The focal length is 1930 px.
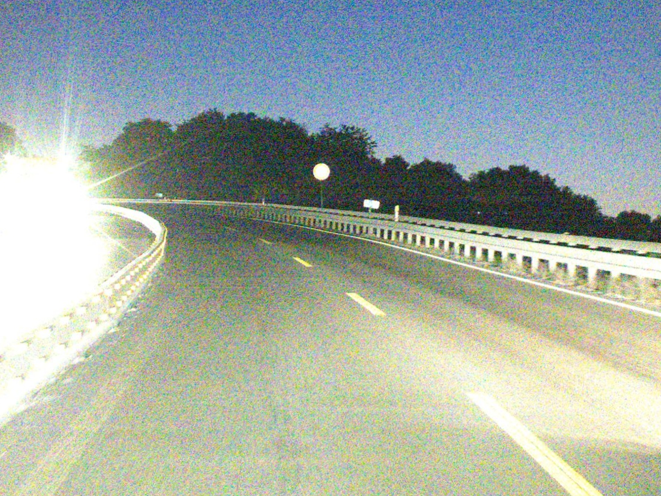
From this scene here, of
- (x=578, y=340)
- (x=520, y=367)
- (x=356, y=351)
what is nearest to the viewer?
(x=520, y=367)

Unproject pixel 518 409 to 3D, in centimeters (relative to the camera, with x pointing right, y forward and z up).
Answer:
(136, 1397, -116)

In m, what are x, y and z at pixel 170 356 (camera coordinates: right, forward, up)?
(-1.52, 18.29, -1.02)

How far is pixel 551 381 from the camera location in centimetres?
1613

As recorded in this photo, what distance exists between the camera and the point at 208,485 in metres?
10.1

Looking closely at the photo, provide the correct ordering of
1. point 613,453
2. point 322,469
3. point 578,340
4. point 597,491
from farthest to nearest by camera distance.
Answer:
point 578,340
point 613,453
point 322,469
point 597,491

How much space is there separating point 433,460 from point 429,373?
551 cm

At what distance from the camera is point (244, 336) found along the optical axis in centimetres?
2076

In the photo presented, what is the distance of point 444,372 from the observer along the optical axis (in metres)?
17.0

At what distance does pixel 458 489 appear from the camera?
33.2 feet

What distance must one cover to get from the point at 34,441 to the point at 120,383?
3.64 m

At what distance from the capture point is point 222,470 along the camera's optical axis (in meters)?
10.7

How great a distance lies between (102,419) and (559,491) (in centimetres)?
410

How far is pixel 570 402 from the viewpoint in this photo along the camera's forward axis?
47.5 ft

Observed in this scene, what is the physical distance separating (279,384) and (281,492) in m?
5.62

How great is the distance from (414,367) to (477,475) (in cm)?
673

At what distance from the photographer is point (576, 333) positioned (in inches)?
857

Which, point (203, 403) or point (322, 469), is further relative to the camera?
point (203, 403)

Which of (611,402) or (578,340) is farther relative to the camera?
(578,340)

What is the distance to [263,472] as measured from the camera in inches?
419

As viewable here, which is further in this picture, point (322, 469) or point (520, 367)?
point (520, 367)

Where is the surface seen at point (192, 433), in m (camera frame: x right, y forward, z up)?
(-0.89, 12.43, -1.19)

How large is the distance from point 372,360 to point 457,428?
17.0ft
